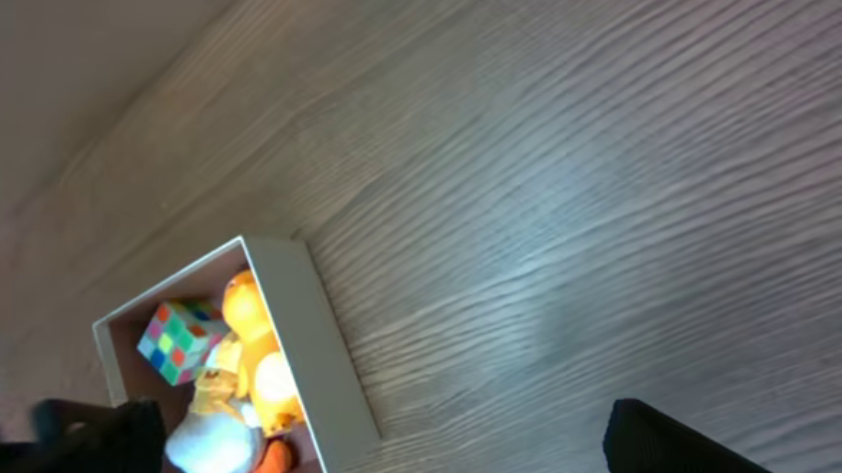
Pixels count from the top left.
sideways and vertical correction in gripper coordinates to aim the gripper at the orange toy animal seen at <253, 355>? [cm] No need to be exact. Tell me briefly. Go 11 centimetres left and 17 centimetres down.
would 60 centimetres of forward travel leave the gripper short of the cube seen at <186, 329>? No
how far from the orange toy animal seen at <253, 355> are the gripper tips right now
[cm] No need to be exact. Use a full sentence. The Euclidean distance from the gripper fingertips to the orange toy animal seen at <253, 355> is 31 centimetres.
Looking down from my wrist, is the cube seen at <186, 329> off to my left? Yes
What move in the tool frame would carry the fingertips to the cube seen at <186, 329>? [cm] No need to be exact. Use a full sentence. The gripper should go 18 centimetres left, 17 centimetres down and 28 centimetres forward.
